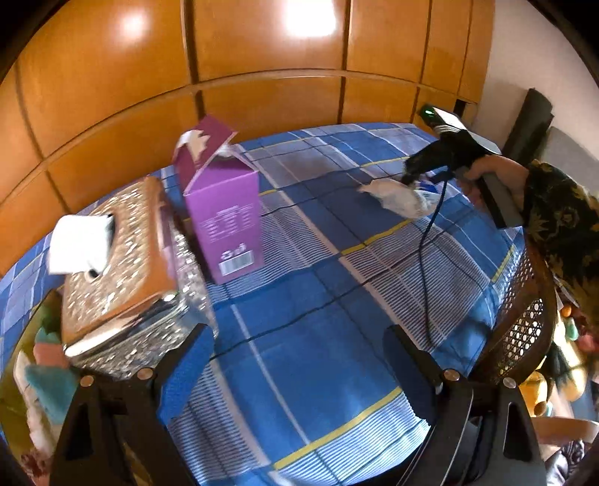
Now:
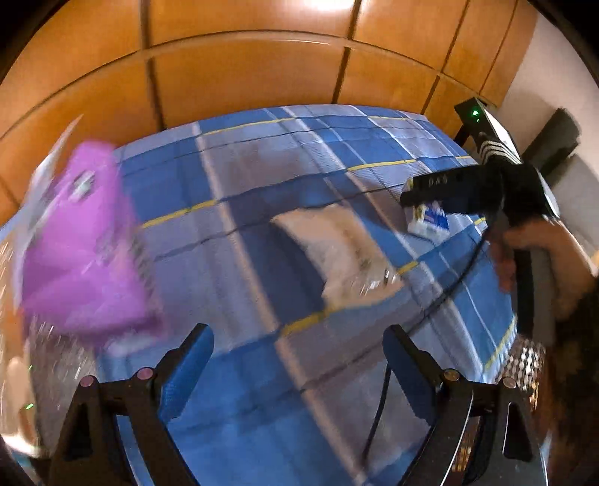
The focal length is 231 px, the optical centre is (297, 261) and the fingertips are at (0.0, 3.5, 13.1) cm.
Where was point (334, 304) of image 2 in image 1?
[371, 238]
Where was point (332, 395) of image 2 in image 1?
[382, 286]
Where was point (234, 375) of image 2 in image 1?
[316, 280]
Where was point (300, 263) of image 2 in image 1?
[343, 219]
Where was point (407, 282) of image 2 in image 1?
[416, 226]
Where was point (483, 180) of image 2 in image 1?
[442, 149]
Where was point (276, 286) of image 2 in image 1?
[331, 231]
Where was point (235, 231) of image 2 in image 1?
[294, 205]
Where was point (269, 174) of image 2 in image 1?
[307, 173]
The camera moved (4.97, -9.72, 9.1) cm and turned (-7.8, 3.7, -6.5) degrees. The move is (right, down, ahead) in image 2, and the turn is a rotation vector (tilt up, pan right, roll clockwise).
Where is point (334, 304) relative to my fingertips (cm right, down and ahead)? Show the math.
In image 1: (371, 238)
Lens distortion: small
Corrected for the turn = (371, 238) rotated by (7.8, -3.7, 6.5) degrees = (360, 214)
Shift in y = 214 − 304 = -90 px
Pixels from centre = 214 − 261 = -47 px
Depth = (focal length × move down − pixels from centre × move ahead) / shift = (231 × (-9.72) − (-47) × 9.1) / (-90) = (-2245.32 − (-427.7)) / (-90) = -1817.62 / (-90) = 20.2 cm
Right of the camera ≈ 3.3 cm
Down from the camera ≈ 3.9 cm
From the fingertips = (right, down, depth) − fingertips = (3.3, 3.9, 20.2) − (0.0, 3.5, 13.1) = (3.3, 0.4, 7.1) cm
Is that point where the fingertips would close? no
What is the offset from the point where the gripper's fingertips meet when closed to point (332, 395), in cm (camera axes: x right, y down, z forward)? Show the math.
In image 1: (382, 286)
Lens distortion: too large to triangulate
Depth by eye ≈ 15.6 cm
Right of the camera ≈ 2.7 cm
Down from the camera ≈ 10.5 cm
From the fingertips = (right, down, depth) − fingertips = (2.7, 10.5, 15.6) − (0.0, 3.5, 13.1) = (2.7, 7.0, 2.5) cm
Is that point where the fingertips would close? no
